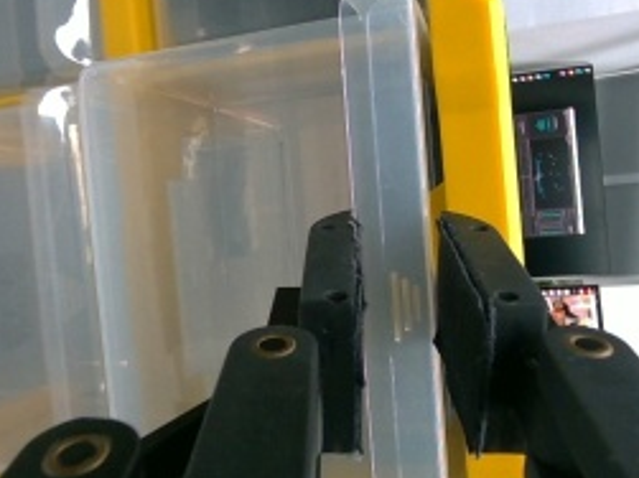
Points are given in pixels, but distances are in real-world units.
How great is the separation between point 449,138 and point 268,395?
0.089 m

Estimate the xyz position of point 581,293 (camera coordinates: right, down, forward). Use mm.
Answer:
(777, 162, 1594)

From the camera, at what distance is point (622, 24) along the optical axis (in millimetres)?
1236

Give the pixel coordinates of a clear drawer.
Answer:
(393, 148)

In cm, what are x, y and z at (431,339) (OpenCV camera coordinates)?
(1.9, 1.7, 9.4)

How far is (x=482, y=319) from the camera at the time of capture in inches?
3.02

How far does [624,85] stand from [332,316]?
1.861m

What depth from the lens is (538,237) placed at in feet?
5.142

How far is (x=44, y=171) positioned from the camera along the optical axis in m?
0.167

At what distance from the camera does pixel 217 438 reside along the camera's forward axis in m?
0.057

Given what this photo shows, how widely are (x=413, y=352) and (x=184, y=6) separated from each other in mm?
125

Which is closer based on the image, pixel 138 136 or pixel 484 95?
pixel 484 95

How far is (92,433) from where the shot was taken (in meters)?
0.063

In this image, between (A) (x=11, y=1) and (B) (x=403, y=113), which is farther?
(A) (x=11, y=1)

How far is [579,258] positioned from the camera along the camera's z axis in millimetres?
1552

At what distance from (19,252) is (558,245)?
1.585 meters

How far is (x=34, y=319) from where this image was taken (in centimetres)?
18.2

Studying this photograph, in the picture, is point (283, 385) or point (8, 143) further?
point (8, 143)
